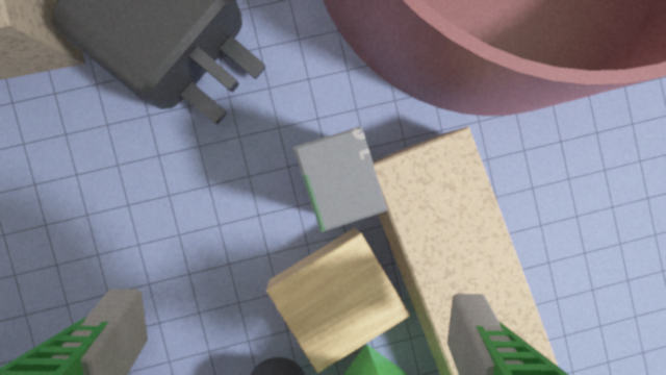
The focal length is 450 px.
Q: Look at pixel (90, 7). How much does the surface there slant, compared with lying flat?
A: 0°.
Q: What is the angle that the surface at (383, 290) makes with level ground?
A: 0°.
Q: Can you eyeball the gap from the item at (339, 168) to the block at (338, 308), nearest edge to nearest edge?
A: 1.0 cm.
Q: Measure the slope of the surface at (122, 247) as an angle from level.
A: 0°.
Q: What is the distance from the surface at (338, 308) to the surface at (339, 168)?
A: 6.3 cm.
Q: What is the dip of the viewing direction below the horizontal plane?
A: 86°.
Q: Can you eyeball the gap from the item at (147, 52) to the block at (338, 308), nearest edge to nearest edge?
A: 6.0 cm.
